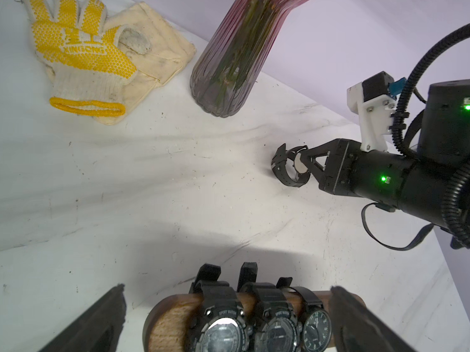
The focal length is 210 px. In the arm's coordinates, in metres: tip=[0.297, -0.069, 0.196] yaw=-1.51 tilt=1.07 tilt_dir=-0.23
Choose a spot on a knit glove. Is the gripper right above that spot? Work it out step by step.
Knit glove: at (93, 68)
Going straight down, the gripper lands at: (176, 303)
Error right in the picture ≈ -0.127 m
Error up in the picture ≈ 0.250 m
Picture right, in the arm's axes = (cos(yaw), sin(yaw)) = (cos(-1.51), sin(-1.51)) = (0.061, -0.998)
Picture up, in the arm's axes = (-sin(yaw), cos(yaw)) = (0.998, 0.061)
Move = error right * picture right + error up * picture up = -0.127 * (0.061, -0.998) + 0.250 * (0.998, 0.061) = (0.242, 0.142) m
New position = tip + move = (0.297, -0.069) + (0.242, 0.142) = (0.539, 0.073) m
Distance to move = sqrt(0.242^2 + 0.142^2) = 0.281 m
Lined up (within 0.02 m)? 0.281 >= 0.02, so no
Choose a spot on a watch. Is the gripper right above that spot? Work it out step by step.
Watch: at (273, 340)
Going straight down, the gripper lands at: (176, 303)
Error right in the picture ≈ 0.086 m
Error up in the picture ≈ -0.025 m
Picture right, in the arm's axes = (cos(yaw), sin(yaw)) = (cos(-1.51), sin(-1.51)) = (0.061, -0.998)
Picture up, in the arm's axes = (-sin(yaw), cos(yaw)) = (0.998, 0.061)
Move = error right * picture right + error up * picture up = 0.086 * (0.061, -0.998) + (-0.025) * (0.998, 0.061) = (-0.020, -0.087) m
New position = tip + move = (0.297, -0.069) + (-0.020, -0.087) = (0.277, -0.156) m
Distance to move = sqrt((-0.020)^2 + (-0.087)^2) = 0.089 m
Lined up (within 0.02 m)? 0.089 >= 0.02, so no
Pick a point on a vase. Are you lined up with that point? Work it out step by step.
Vase: at (233, 57)
Going straight down, the gripper lands at: (176, 303)
Error right in the picture ≈ 0.040 m
Error up in the picture ≈ 0.289 m
Picture right, in the arm's axes = (cos(yaw), sin(yaw)) = (cos(-1.51), sin(-1.51)) = (0.061, -0.998)
Picture up, in the arm's axes = (-sin(yaw), cos(yaw)) = (0.998, 0.061)
Move = error right * picture right + error up * picture up = 0.040 * (0.061, -0.998) + 0.289 * (0.998, 0.061) = (0.291, -0.022) m
New position = tip + move = (0.297, -0.069) + (0.291, -0.022) = (0.588, -0.091) m
Distance to move = sqrt(0.291^2 + (-0.022)^2) = 0.292 m
Lined up (within 0.02 m)? 0.292 >= 0.02, so no
